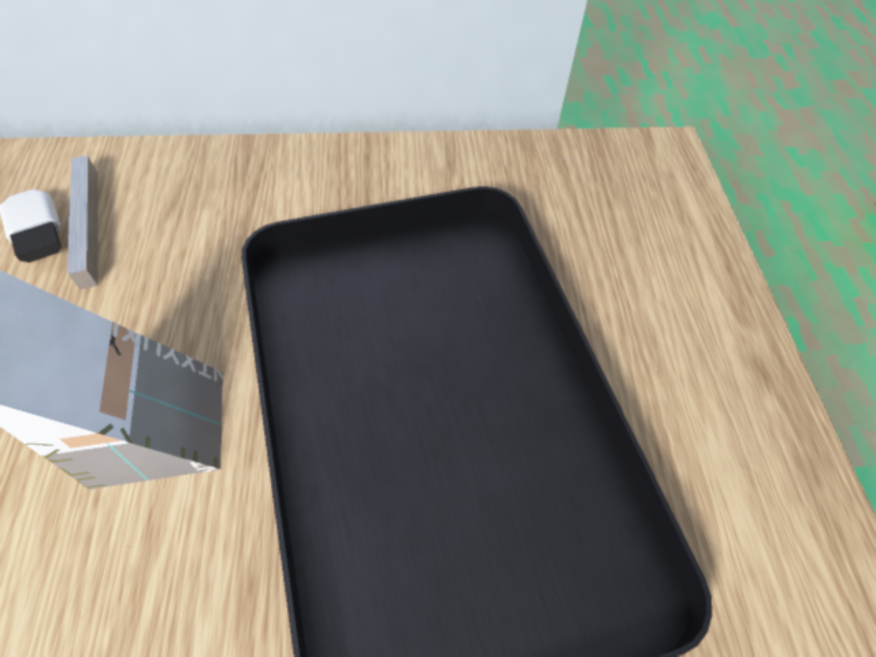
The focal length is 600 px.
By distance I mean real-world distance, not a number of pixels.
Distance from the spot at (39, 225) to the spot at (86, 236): 3.2cm
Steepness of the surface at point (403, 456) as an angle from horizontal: 0°
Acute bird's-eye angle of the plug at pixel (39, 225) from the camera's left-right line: 60°
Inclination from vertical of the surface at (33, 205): 90°
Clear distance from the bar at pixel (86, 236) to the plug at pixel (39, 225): 0.7cm
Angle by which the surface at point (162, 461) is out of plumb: 0°
